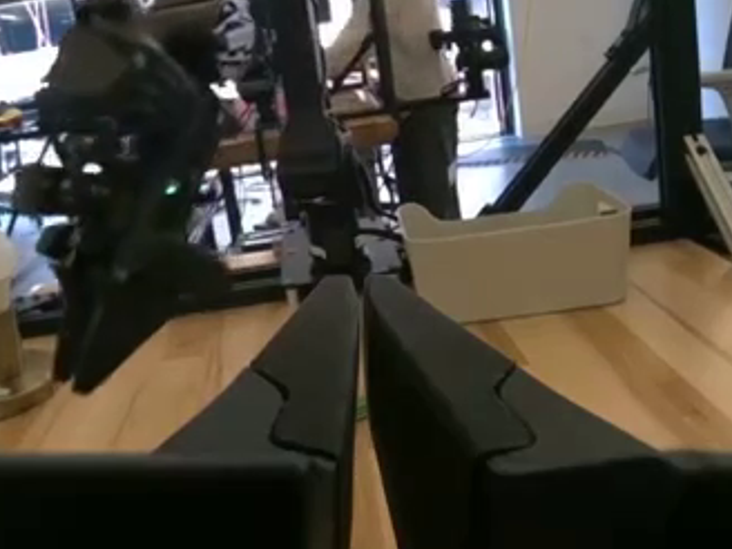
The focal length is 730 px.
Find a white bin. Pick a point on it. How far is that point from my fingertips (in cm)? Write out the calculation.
Where the fingertips would meet: at (362, 315), depth ≈ 11.0 cm
White bin: at (530, 262), depth ≈ 61.7 cm
Ahead = object depth − fingertip depth = 61.7 − 11.0 = 50.7 cm
Right of the fingertips ≈ 19.0 cm
Down from the fingertips ≈ 4.4 cm
Total distance = √(ahead² + right² + down²) = √(50.7² + 19.0² + 4.4²) = 54.3 cm
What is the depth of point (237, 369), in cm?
62.5
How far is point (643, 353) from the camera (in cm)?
53.3
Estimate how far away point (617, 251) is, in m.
0.611
